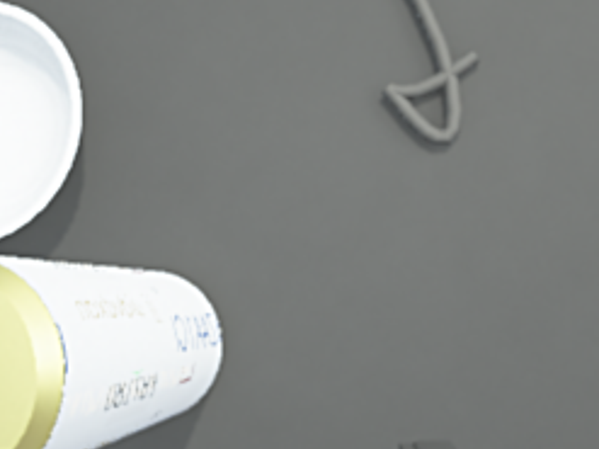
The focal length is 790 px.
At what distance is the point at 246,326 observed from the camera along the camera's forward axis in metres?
0.289

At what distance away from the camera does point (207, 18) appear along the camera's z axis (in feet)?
0.992

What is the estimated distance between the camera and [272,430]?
0.932 ft

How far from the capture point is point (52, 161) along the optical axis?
11.85 inches

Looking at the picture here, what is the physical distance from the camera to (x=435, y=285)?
0.279 metres

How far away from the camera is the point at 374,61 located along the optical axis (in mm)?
290

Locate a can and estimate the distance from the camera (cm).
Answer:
(25, 362), 15.9 cm

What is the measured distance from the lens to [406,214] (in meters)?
0.283

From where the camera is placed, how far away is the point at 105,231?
0.989 feet
